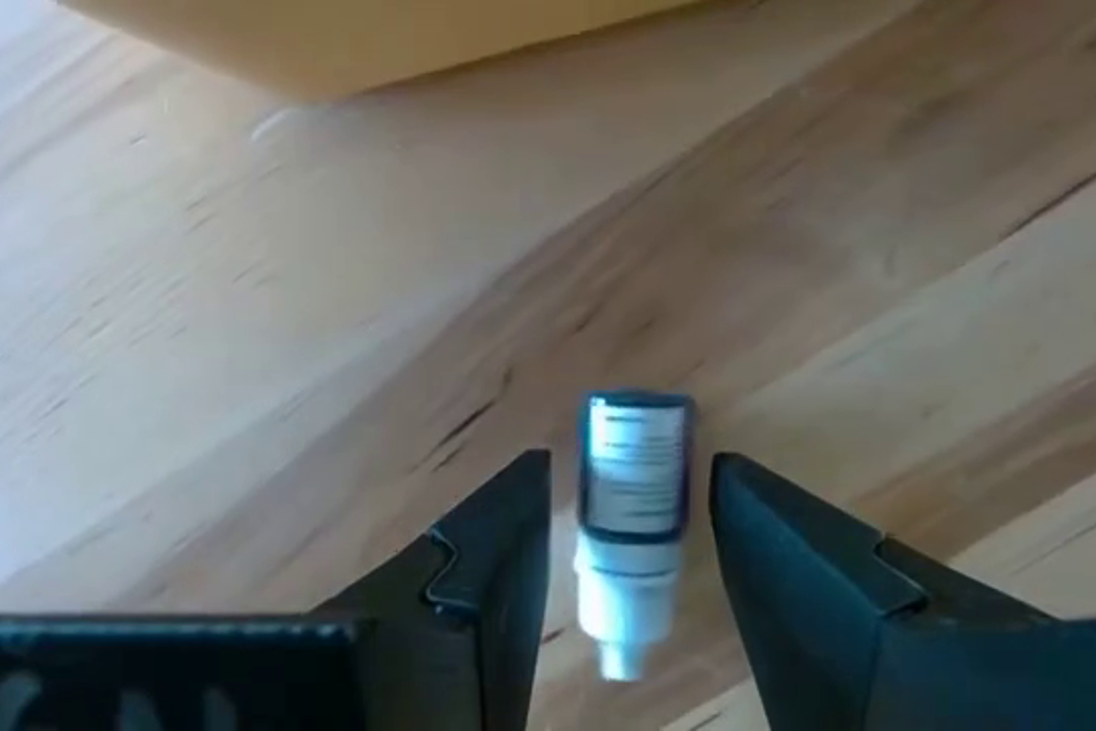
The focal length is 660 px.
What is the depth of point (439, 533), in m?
0.074
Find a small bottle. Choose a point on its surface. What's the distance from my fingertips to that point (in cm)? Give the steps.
Where the fingertips would meet: pixel (642, 485), depth: about 11.0 cm
Small bottle: pixel (638, 429), depth: about 10.5 cm
Ahead = object depth - fingertip depth = 10.5 - 11.0 = -0.5 cm
Right of the fingertips: about -0.1 cm
Down from the fingertips: about -1.0 cm
Total distance = sqrt(ahead^2 + right^2 + down^2) = sqrt((-0.5)^2 + (-0.1)^2 + (-1.0)^2) = 1.1 cm
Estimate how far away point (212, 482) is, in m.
0.123
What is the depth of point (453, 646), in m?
0.049
